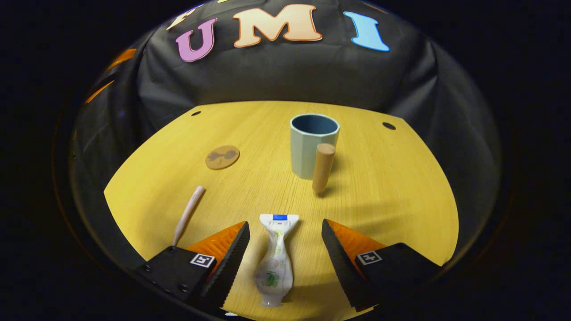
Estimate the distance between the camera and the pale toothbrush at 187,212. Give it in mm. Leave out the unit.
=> 192
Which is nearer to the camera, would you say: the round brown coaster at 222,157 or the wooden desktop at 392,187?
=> wooden desktop
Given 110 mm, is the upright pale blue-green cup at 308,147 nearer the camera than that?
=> No.
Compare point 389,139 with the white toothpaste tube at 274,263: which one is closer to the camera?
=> white toothpaste tube at 274,263
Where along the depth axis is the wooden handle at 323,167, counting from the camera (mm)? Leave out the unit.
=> 172
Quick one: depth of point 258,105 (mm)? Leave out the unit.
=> 543
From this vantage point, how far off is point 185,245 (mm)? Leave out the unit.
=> 151
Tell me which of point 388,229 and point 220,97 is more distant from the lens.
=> point 220,97
